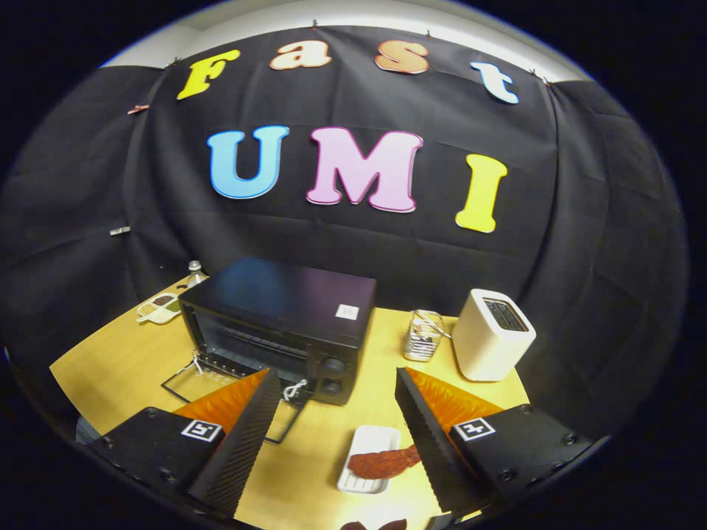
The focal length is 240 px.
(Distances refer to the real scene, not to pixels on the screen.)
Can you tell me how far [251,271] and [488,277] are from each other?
802mm

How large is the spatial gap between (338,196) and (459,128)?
507mm

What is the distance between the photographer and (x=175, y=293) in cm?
65.9

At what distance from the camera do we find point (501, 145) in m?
0.629

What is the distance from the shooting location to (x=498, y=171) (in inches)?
26.22

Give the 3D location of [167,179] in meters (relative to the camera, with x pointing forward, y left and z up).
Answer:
(0.723, 0.765, 0.428)

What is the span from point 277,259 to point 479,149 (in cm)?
85.5

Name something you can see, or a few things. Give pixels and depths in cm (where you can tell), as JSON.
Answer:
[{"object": "white tray", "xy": [367, 448], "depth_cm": 24.6}, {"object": "tabletop", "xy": [109, 368]}, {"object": "oven", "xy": [283, 324], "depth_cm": 31.8}]

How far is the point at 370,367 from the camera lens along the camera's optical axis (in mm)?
470

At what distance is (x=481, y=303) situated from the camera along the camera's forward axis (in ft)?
1.525

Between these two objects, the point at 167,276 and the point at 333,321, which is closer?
the point at 333,321

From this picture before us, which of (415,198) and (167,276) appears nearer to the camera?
(415,198)

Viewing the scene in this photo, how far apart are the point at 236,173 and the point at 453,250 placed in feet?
2.702

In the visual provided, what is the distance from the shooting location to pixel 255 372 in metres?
0.387

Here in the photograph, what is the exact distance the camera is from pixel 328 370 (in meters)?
0.298

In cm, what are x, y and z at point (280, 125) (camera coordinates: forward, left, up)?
(66.0, 23.7, 54.8)

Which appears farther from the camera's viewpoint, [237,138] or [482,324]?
[237,138]

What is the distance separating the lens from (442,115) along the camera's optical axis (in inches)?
24.14
